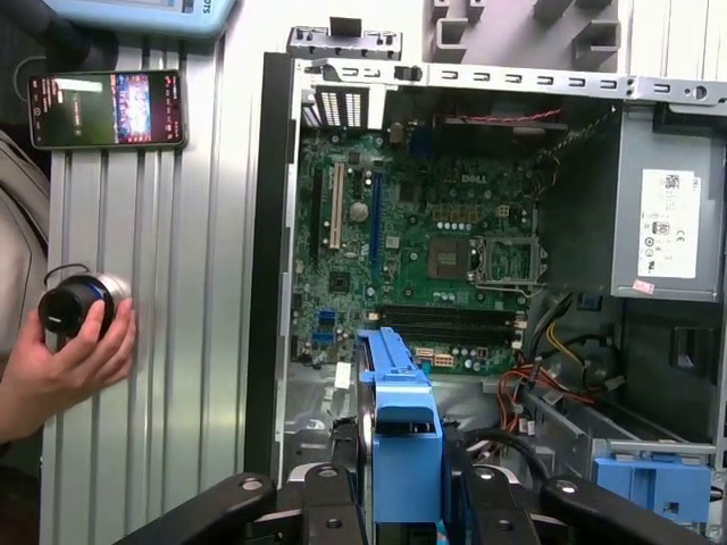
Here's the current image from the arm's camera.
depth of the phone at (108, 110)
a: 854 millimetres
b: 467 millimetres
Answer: b
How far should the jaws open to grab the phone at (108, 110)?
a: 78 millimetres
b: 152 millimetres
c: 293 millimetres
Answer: a
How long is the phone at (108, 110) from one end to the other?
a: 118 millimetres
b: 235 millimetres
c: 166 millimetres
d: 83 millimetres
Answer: c
